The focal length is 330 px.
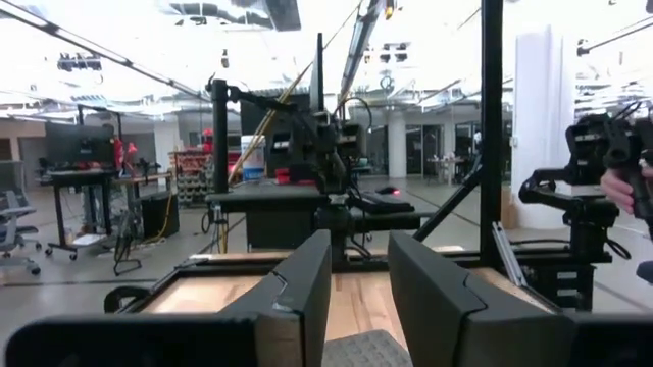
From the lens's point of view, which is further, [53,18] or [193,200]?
[193,200]

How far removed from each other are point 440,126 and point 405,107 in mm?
646

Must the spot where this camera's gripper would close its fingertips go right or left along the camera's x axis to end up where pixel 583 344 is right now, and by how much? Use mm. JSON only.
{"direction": "right", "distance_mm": 17}

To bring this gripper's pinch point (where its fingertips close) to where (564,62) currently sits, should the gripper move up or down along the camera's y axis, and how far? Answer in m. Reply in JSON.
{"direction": "up", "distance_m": 1.357}

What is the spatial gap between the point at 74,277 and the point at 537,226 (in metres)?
4.710

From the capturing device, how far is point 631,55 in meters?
4.217

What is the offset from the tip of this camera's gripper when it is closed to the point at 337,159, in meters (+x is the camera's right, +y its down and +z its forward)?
(0.006, -0.078, 0.603)

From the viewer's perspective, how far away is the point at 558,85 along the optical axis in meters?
3.514

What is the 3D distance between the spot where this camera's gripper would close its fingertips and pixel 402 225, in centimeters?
103.5

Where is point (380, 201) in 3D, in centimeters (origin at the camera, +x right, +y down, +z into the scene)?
(17.8, 5.1, 117.1)

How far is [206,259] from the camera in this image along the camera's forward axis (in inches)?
32.79

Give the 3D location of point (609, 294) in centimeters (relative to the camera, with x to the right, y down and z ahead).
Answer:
(204.8, 78.6, 238.9)

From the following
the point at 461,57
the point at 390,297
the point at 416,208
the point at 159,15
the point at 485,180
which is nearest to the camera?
the point at 390,297

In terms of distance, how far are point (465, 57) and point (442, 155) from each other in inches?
59.89

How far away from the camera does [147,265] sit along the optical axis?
3.221 metres

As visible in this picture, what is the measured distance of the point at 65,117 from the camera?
504.2 cm

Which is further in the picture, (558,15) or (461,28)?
(461,28)

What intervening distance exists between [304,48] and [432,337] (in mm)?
5244

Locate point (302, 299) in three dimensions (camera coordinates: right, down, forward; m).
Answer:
(-0.005, 0.021, 0.062)

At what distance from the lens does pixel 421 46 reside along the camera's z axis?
505.0cm

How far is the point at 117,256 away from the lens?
3371mm

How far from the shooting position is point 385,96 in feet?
17.169

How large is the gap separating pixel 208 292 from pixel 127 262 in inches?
126.86

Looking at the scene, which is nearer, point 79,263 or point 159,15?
point 79,263

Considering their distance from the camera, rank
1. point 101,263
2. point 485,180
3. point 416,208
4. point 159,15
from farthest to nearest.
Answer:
point 159,15, point 101,263, point 416,208, point 485,180

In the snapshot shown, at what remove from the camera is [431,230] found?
763 millimetres

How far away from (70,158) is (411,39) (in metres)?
4.777
